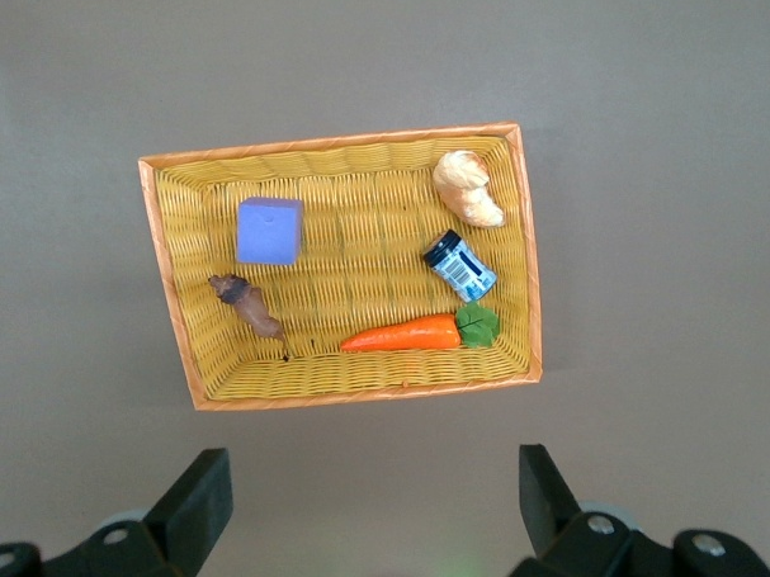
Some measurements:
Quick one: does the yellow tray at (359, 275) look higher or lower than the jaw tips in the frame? higher
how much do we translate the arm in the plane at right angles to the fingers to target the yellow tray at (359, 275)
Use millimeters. left by 43 mm; up by 10 mm
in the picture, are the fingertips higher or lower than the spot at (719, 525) higher
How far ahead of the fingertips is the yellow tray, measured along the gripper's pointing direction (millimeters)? 419 mm
